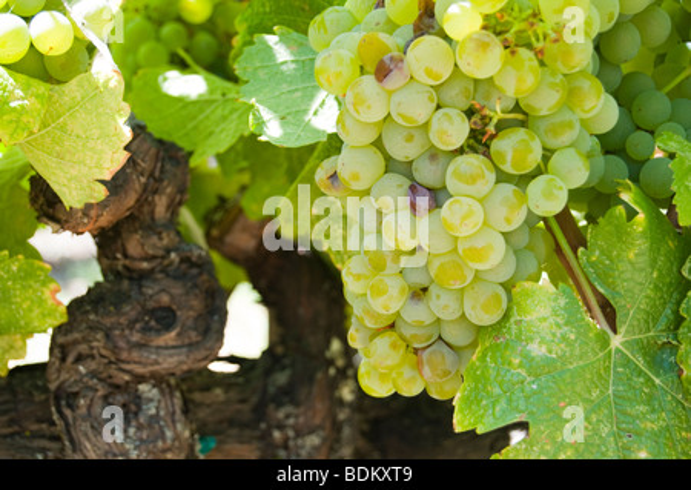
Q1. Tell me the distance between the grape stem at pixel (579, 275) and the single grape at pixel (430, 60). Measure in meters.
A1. 0.08 m

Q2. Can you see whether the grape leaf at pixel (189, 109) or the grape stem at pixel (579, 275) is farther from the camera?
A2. the grape leaf

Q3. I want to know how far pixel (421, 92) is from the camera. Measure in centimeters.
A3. 33 cm

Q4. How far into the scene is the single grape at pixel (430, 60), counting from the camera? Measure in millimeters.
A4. 321 mm

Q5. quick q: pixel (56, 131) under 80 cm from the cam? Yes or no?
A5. yes

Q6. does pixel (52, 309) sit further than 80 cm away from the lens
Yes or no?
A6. no

